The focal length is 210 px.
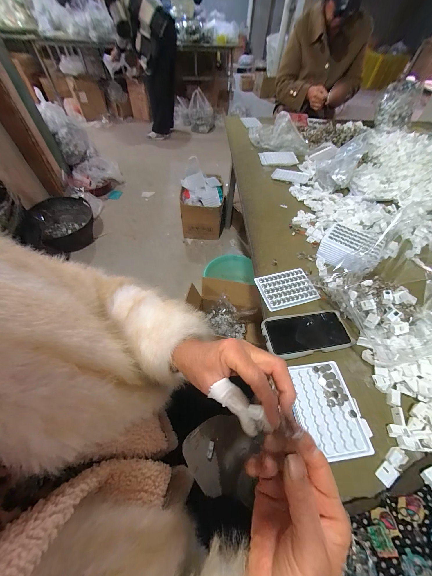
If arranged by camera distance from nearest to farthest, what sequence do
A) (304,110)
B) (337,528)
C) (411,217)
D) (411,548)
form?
1. (337,528)
2. (411,548)
3. (411,217)
4. (304,110)

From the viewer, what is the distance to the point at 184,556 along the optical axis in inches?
9.46

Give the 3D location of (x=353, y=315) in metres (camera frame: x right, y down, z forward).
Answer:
(0.288, 0.058, 0.433)

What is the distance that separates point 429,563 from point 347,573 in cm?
10.6

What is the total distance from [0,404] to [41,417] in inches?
1.20

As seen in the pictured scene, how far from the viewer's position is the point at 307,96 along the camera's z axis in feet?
3.862

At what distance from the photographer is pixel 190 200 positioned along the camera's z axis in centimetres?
138.1

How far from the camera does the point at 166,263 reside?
1579 millimetres

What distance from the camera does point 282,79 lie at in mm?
1260

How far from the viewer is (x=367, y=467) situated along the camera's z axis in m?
0.308

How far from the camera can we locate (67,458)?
16.5 centimetres

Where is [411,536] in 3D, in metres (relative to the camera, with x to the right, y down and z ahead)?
(0.251, 0.319, 0.265)

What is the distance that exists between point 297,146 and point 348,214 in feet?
1.569

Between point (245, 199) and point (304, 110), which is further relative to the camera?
point (304, 110)

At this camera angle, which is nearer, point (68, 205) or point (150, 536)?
point (150, 536)

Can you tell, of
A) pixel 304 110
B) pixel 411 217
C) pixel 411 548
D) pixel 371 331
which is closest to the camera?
pixel 411 548

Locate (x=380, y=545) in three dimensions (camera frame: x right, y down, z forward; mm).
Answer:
(203, 318, 254)

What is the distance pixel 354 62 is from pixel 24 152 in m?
2.190

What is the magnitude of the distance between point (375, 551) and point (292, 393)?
256mm

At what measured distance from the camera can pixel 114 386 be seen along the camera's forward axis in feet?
0.725

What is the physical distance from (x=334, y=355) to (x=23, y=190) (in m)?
2.005

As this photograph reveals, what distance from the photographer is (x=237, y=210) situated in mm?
1584
